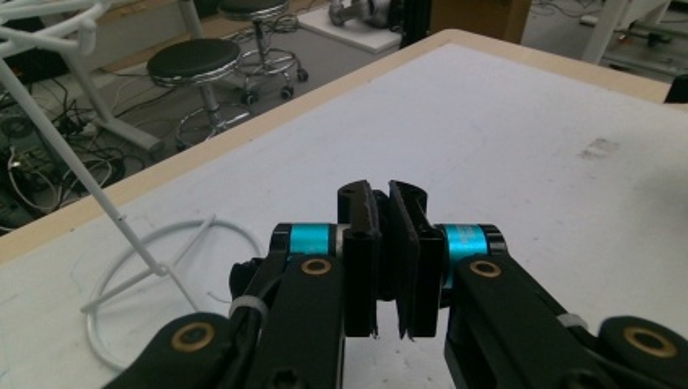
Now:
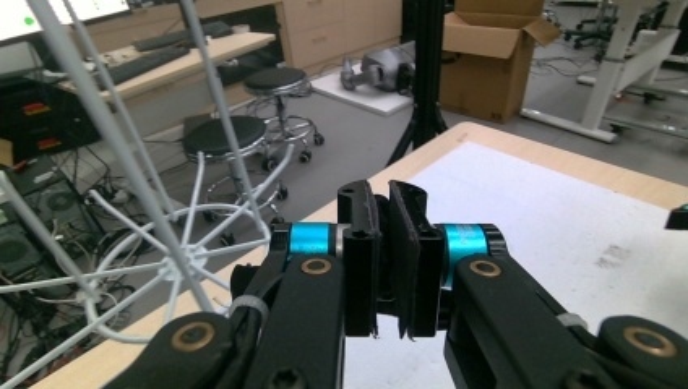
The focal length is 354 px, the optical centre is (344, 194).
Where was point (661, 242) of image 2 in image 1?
[655, 135]
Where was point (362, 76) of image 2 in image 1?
[352, 10]
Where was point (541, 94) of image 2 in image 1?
[540, 35]
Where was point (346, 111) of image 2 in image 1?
[333, 47]
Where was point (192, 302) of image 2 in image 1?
[118, 194]
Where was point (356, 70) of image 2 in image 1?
[345, 4]
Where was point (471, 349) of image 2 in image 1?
on the gripper
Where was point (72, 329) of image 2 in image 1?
hidden
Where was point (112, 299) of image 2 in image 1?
hidden
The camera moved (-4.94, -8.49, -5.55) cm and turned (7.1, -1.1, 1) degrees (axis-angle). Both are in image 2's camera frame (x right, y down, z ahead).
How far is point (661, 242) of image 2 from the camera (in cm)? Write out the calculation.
Same point in image 1: (655, 135)
Lens distortion: small
With the camera's turn undone = (655, 135) rotated by (-7.1, 1.1, -1) degrees = (662, 173)
Parallax in y = 173 - 242 = -69 px
Pixels from centre = 173 - 194 = -21 px
Depth = (focal length · move down - pixels from centre · move ahead) / parallax = (354 · (-8.49) - (-21) · (-5.55)) / (-69) = (-3005.46 - 116.55) / (-69) = -3122.01 / (-69) = 45.2 cm
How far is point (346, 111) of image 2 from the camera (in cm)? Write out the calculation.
Same point in image 1: (333, 47)
Lens distortion: small
With the camera's turn undone = (333, 47) rotated by (-7.1, 1.1, -1) degrees = (338, 96)
Parallax in y = 96 - 111 = -15 px
Pixels from centre = 96 - 194 = -98 px
Depth = (focal length · move down - pixels from centre · move ahead) / parallax = (354 · (-8.49) - (-98) · (-5.55)) / (-15) = (-3005.46 - 543.9) / (-15) = -3549.36 / (-15) = 236.6 cm
